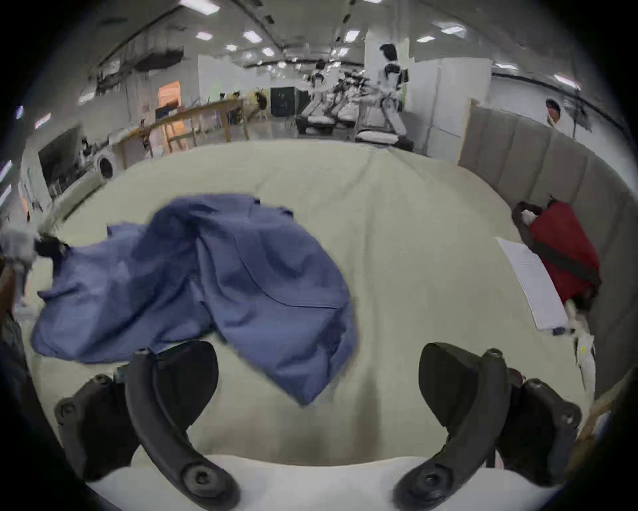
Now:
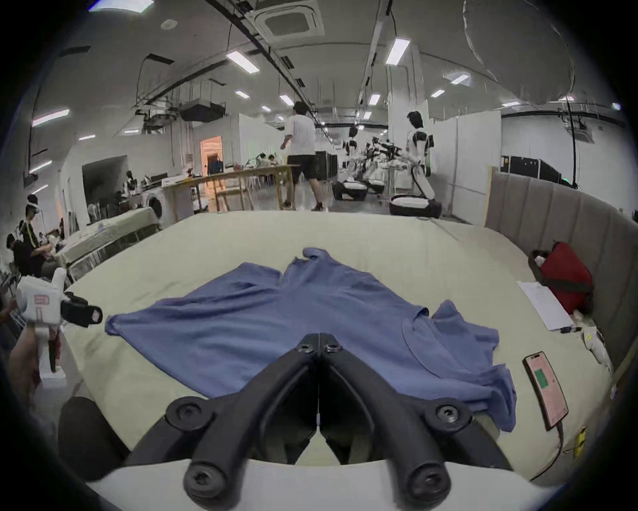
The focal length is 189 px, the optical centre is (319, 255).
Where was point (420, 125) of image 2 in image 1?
[394, 57]
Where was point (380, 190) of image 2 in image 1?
[350, 126]
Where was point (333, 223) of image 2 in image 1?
[254, 150]
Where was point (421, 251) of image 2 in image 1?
[352, 176]
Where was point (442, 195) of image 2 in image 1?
[416, 135]
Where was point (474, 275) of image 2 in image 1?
[427, 214]
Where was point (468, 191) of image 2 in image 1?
[445, 133]
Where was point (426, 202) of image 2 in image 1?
[395, 138]
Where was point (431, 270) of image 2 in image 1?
[354, 201]
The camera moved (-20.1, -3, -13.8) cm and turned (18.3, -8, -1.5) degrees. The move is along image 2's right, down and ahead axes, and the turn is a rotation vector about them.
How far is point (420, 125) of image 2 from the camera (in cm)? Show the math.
Match in image 1: (394, 57)
Lens distortion: too large to triangulate
Estimated depth ≈ 183.0 cm
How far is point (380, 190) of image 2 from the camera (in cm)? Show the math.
Match in image 1: (350, 126)
Lens distortion: too large to triangulate
Estimated depth ≈ 448.2 cm
